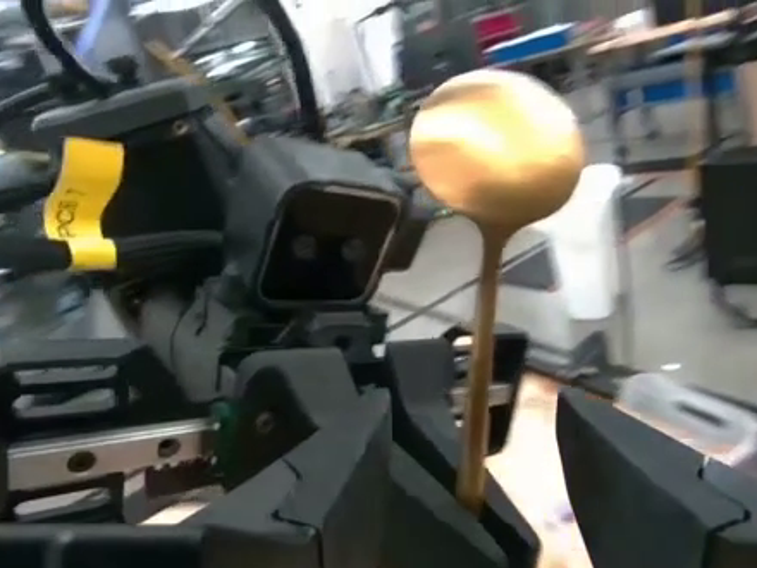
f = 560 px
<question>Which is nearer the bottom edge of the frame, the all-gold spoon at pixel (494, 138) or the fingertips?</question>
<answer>the fingertips</answer>
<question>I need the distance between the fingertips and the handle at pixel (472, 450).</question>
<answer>approximately 2.6 cm</answer>
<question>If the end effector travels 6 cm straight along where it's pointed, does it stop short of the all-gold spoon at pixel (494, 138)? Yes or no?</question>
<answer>no</answer>
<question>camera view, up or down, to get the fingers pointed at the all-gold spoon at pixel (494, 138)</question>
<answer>up</answer>
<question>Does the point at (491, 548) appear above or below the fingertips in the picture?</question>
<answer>below</answer>
